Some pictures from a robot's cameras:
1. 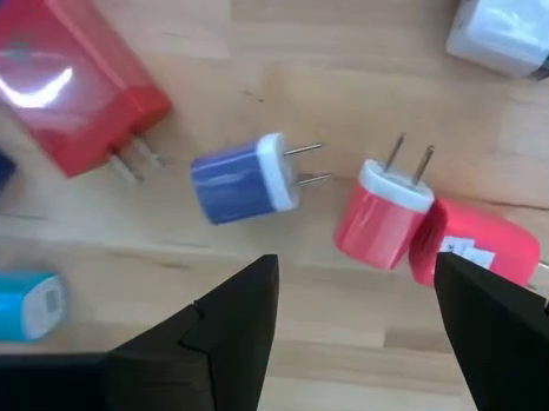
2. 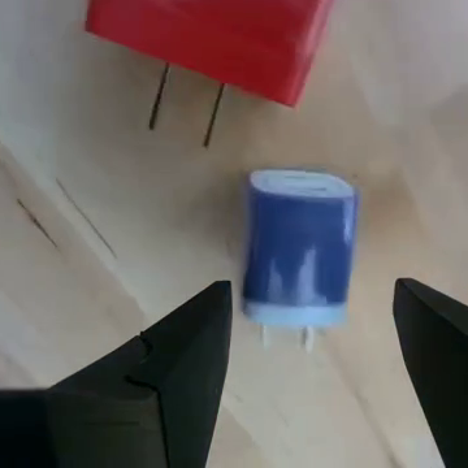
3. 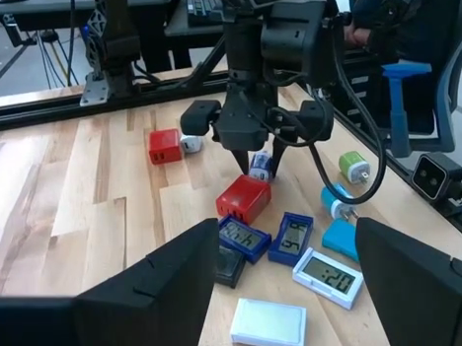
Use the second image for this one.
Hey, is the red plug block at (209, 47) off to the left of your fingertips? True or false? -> True.
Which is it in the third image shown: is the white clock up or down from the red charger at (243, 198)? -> Down.
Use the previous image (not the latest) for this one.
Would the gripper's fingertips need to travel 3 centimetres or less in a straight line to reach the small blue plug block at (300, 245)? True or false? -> True.
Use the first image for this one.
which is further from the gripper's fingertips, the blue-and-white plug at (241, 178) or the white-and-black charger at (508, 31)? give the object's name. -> The white-and-black charger.
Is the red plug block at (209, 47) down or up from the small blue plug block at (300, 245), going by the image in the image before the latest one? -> Up.
